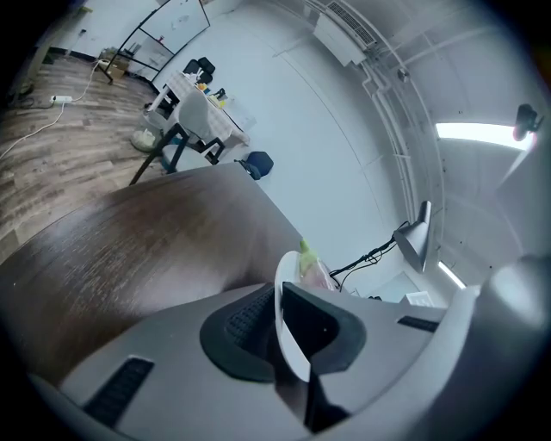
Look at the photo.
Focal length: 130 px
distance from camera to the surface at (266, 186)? 225 centimetres
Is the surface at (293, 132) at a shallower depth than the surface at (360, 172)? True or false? True
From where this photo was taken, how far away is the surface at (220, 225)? 18 centimetres
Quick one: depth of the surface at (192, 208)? 15 centimetres
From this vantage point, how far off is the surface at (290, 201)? 238 centimetres
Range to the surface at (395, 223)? 273 centimetres
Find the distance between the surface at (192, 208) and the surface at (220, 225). 5 centimetres
